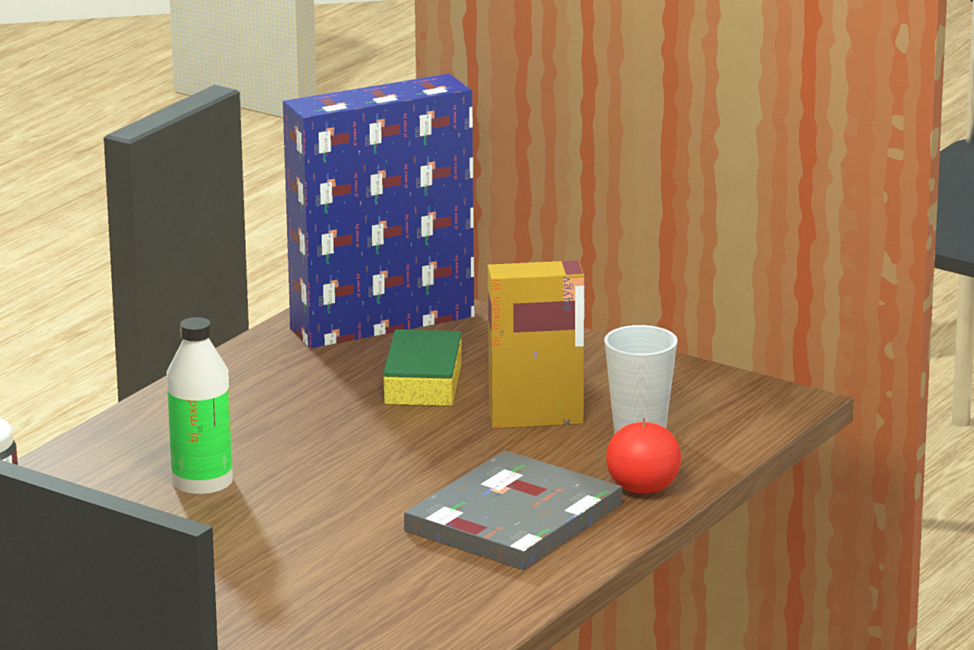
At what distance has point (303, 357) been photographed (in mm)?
3837

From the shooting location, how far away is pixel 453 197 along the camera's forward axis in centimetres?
386.4

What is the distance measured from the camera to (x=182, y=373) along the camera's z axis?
3489 millimetres

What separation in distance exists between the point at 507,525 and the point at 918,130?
0.674 meters

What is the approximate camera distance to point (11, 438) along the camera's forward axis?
11.264 feet

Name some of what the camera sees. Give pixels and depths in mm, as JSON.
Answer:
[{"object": "bottle", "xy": [198, 412], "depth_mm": 3498}]

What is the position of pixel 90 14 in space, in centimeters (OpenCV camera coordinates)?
(-80.8, -63.1, 714.1)

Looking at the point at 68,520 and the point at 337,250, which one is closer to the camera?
the point at 68,520

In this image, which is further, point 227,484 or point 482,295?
point 482,295

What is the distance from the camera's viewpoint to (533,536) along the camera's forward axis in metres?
3.395

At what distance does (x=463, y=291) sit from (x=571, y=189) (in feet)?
0.669

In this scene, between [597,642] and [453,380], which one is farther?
[597,642]

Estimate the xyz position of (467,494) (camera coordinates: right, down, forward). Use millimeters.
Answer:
(-19, 168, 3481)

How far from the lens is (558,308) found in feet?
11.877

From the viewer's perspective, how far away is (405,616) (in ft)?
10.811

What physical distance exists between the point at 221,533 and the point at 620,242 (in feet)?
2.484

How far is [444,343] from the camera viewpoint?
12.377 ft

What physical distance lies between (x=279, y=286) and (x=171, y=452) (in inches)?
92.17
